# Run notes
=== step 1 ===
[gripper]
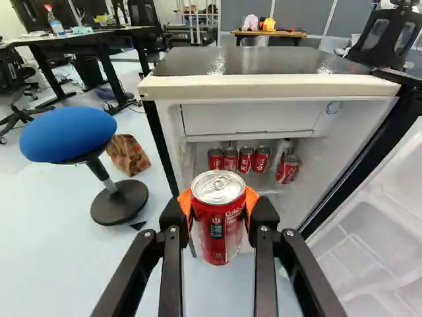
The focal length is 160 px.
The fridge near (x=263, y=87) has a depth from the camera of 242 millimetres.
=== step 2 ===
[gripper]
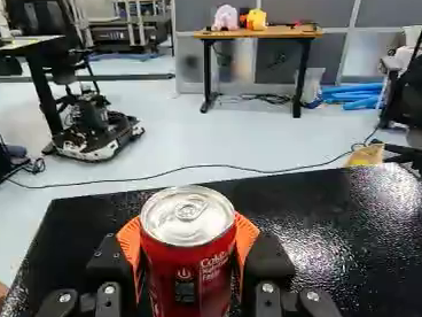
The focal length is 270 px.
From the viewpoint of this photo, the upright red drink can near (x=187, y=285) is 148 millimetres away.
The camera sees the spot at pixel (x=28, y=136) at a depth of 2328 millimetres.
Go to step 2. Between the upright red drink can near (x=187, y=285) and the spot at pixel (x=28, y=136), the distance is 2731 millimetres.
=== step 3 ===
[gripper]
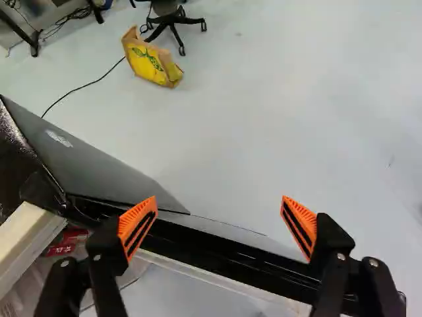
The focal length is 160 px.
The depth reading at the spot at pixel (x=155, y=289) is 868 millimetres.
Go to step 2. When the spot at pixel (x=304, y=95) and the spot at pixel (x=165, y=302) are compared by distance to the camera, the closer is the spot at pixel (x=165, y=302).
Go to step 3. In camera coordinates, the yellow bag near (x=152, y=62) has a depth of 1247 millimetres.
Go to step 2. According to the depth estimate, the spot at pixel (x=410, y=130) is 1697 millimetres from the camera.
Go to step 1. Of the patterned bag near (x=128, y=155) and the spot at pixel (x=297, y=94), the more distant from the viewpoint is the patterned bag near (x=128, y=155).
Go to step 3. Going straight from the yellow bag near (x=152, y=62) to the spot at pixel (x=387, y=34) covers 2104 millimetres.
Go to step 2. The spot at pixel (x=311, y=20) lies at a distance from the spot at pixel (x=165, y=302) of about 3088 millimetres.
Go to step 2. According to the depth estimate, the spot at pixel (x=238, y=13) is 2644 millimetres from the camera.
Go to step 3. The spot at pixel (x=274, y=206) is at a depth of 967 millimetres.
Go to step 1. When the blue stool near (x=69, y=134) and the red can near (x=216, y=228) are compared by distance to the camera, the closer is the red can.
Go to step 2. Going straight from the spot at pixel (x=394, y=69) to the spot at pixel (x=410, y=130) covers 362 millimetres.
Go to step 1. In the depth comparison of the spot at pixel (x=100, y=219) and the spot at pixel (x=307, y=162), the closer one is the spot at pixel (x=307, y=162).
